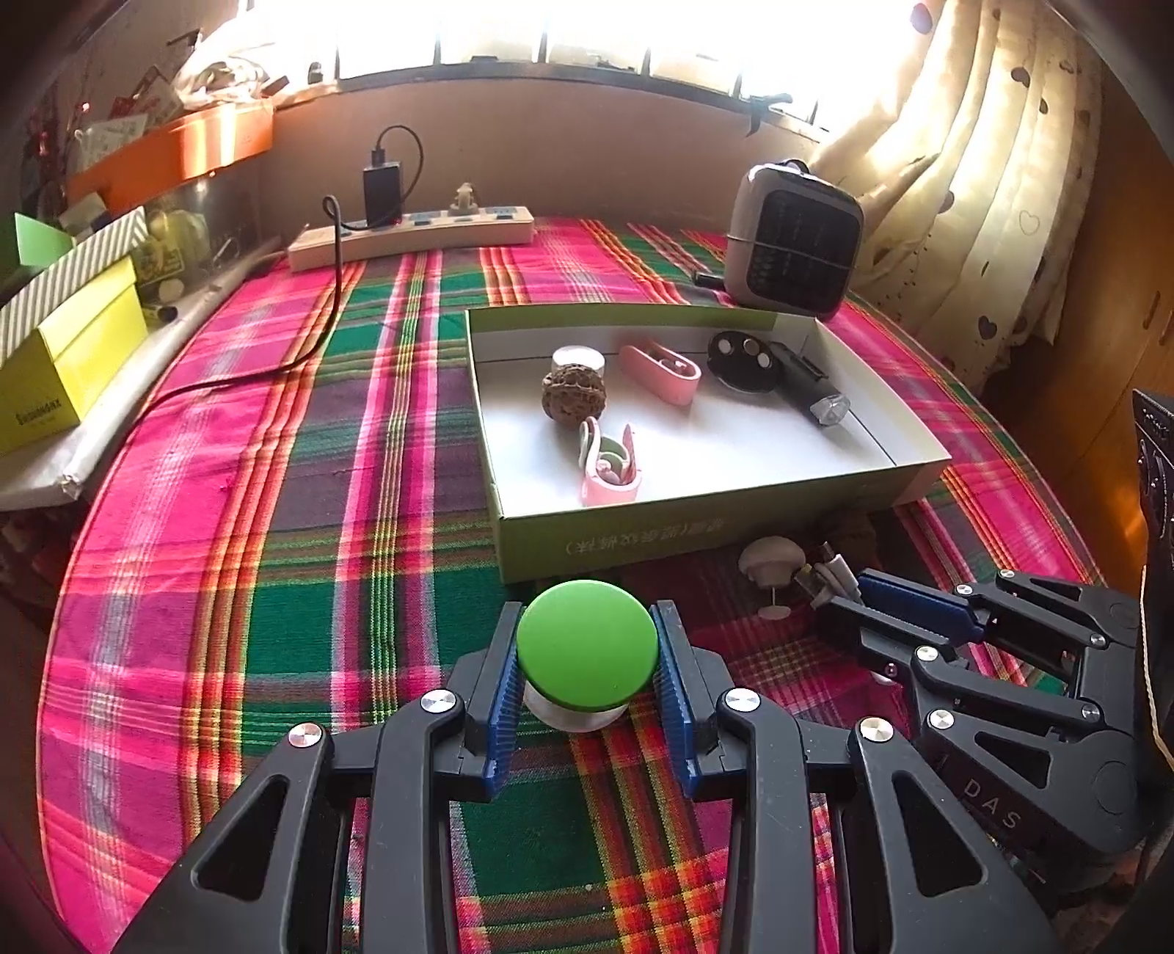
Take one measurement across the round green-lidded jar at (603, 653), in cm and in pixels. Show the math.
True size ≈ 3.2 cm
Edge pixels: (519, 664), (658, 646)
Apparent size = √((658 - 519)² + (664 - 646)²) = 140 px
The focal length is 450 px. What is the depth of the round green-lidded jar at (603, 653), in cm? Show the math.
Depth = focal length × true size / apparent size = 450 × 3.2 / 140 = 10.3 cm
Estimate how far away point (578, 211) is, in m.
0.53
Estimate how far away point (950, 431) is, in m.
0.28
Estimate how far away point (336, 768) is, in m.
0.06
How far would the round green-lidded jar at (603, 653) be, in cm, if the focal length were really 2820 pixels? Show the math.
Depth = focal length × true size / apparent size = 2820 × 3.2 / 140 = 64.5 cm
